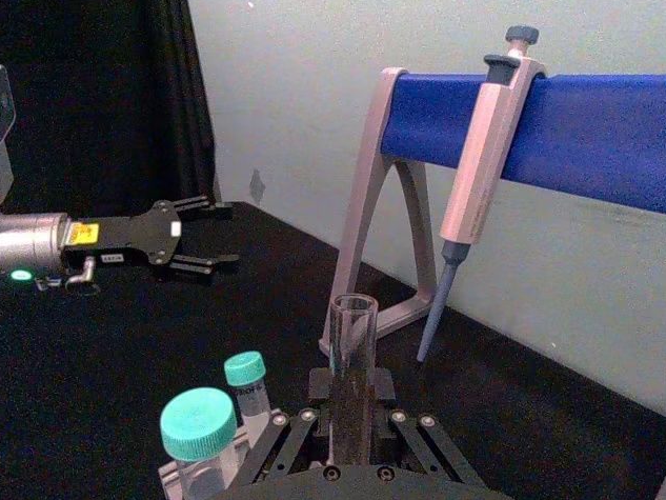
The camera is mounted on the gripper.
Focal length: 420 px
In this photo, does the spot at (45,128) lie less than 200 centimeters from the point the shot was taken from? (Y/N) Y
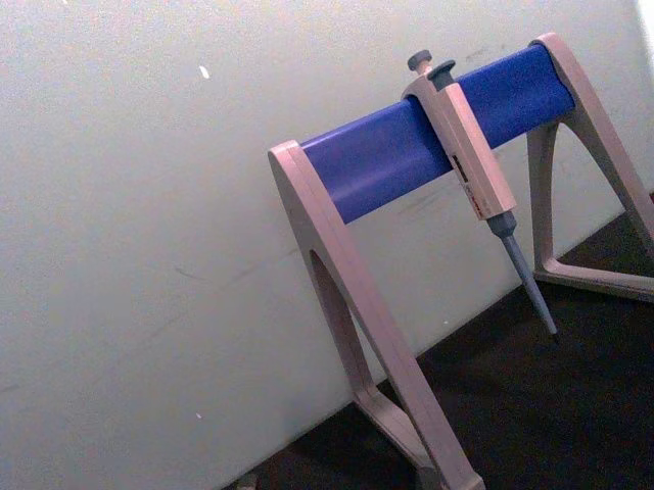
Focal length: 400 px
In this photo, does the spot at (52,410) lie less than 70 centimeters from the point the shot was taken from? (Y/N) Y
